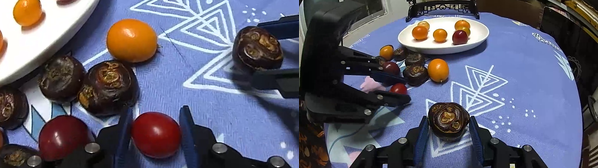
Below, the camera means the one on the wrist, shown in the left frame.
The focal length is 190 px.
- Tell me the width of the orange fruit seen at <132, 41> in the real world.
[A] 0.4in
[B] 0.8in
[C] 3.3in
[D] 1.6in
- D
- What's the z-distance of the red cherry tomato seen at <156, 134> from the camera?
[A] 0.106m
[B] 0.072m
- A
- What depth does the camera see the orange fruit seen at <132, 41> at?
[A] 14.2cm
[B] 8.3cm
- A
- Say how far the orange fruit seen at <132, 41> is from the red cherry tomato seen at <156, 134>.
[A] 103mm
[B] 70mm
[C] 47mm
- B
